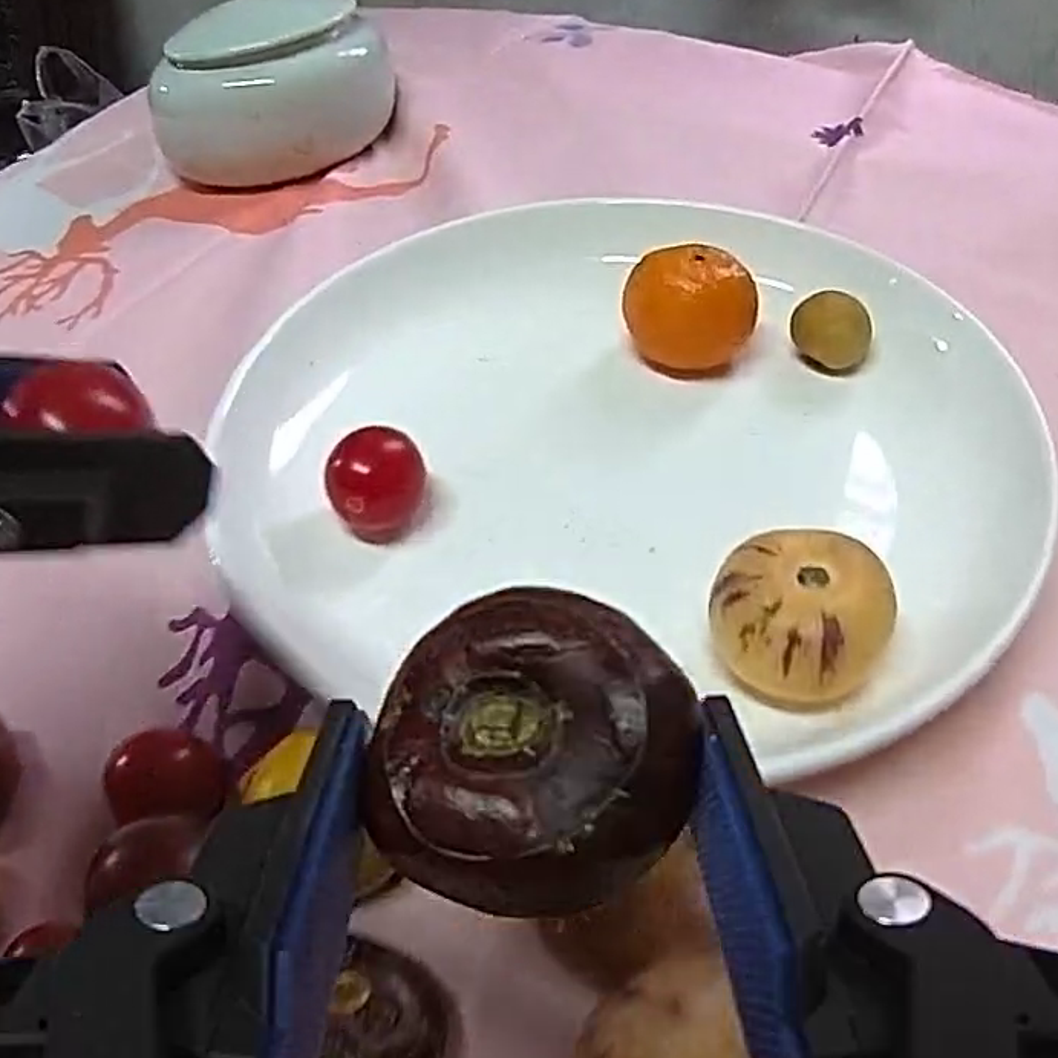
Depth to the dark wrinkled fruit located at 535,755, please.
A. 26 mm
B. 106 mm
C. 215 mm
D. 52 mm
B
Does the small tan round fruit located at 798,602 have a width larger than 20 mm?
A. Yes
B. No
A
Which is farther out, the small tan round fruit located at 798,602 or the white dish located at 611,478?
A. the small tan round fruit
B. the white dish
B
